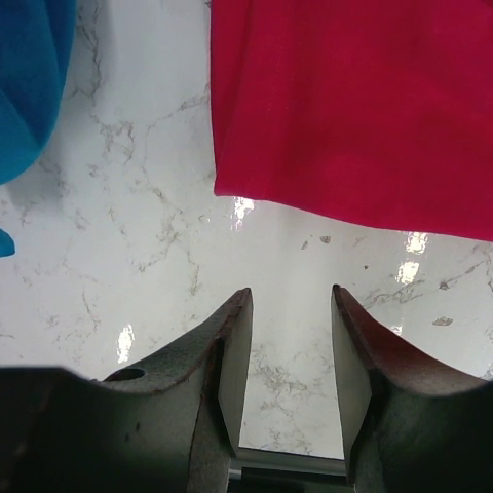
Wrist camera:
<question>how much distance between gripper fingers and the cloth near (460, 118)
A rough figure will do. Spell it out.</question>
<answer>one hundred eight millimetres</answer>
